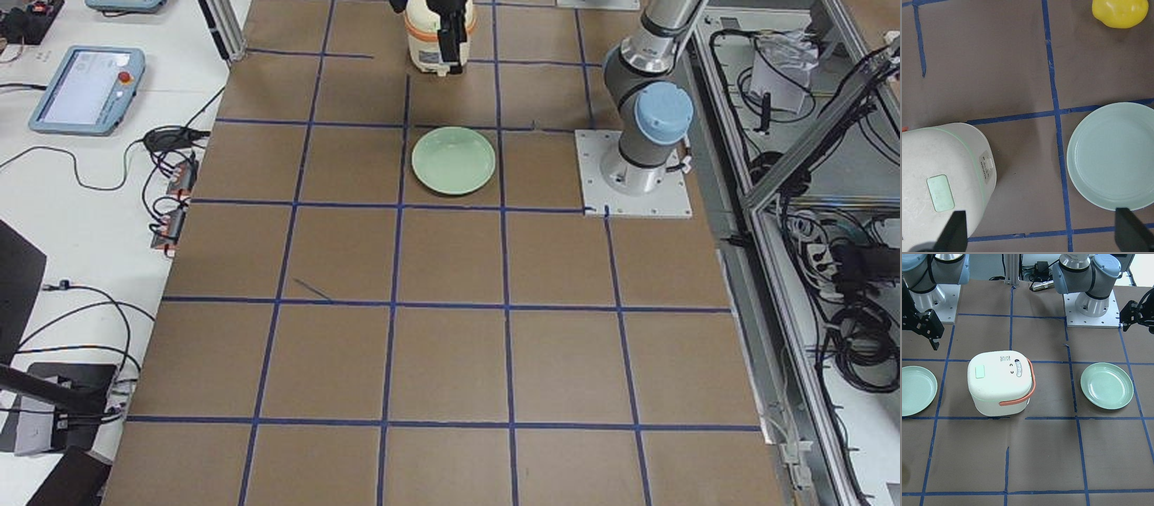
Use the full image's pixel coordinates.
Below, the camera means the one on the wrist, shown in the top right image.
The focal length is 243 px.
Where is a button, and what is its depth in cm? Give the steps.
Pixel: (940, 193)
Edges: (935, 176), (945, 210)
Span in pixels = √((945 - 935)² + (210 - 176)²) = 35 px
Actual span ≈ 4.5 cm
Distance from the camera = focal length × actual span / span in pixels = 243 × 4.5 / 35 = 31.2 cm
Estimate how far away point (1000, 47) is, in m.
0.461
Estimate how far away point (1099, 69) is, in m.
0.451
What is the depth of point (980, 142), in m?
0.404
